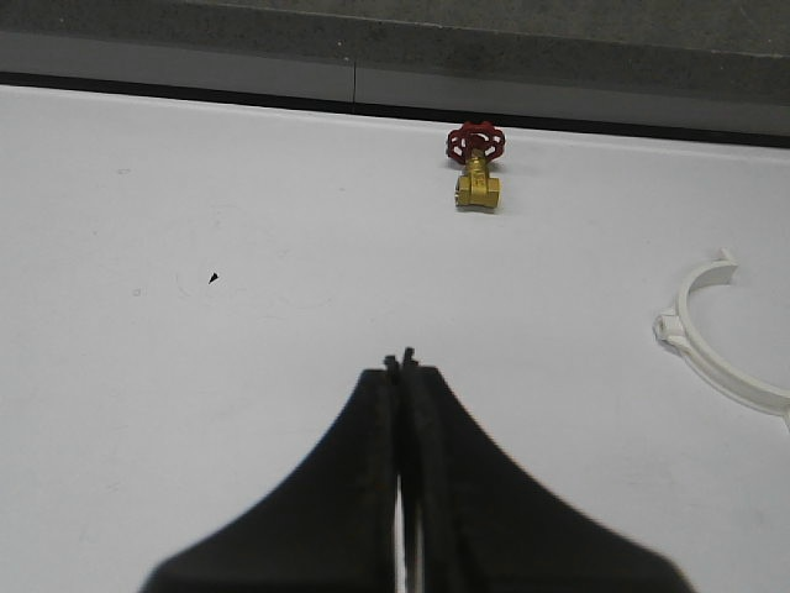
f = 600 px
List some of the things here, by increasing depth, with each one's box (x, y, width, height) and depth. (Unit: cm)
white curved plastic part: [653, 248, 137, 181], 41.4 cm
brass valve with red handle: [447, 121, 58, 88], 52.6 cm

